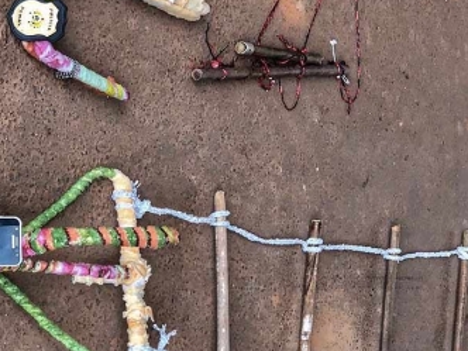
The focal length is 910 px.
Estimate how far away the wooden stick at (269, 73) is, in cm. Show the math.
Opposite edges: (190, 75), (347, 69)
Actual size: about 30.2 cm
Size in pixels = sqrt((347 - 190)^2 + (75 - 69)^2) = 157 px
Distance from the camera = focal length * actual size / size in pixels = 910 * 30.2 / 157 = 175.0 cm
